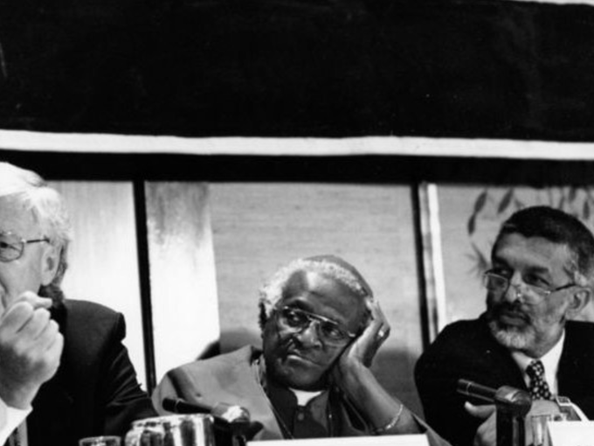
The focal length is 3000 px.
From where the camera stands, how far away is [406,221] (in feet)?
24.5

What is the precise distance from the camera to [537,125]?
7428 mm

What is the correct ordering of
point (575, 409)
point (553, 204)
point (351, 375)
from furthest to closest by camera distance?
point (553, 204)
point (351, 375)
point (575, 409)

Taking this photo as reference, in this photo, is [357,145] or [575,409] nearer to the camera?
[575,409]

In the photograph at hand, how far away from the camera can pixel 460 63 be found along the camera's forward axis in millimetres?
7342

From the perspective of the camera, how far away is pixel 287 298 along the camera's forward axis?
6499mm

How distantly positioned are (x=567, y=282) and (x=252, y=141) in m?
0.93

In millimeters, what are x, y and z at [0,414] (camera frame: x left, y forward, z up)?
(519, 5248, -334)

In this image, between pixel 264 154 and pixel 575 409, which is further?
pixel 264 154

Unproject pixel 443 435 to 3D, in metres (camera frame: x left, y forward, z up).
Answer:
(-0.34, 6.87, -0.49)

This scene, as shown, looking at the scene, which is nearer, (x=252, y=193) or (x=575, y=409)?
(x=575, y=409)

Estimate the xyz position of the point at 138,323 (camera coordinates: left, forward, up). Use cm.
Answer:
(36, 679, -23)

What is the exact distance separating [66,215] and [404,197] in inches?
60.5

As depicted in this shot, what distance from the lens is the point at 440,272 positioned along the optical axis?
7446 millimetres

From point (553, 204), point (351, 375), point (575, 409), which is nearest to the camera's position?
point (575, 409)

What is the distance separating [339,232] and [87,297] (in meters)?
0.81

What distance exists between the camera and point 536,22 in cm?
755

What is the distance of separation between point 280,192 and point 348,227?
0.21 m

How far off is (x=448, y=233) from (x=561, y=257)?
36cm

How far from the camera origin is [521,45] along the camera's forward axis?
24.6 ft

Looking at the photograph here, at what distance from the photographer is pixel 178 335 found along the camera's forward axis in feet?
22.4

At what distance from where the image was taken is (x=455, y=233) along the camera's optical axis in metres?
7.52

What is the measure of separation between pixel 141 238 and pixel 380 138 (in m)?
0.64
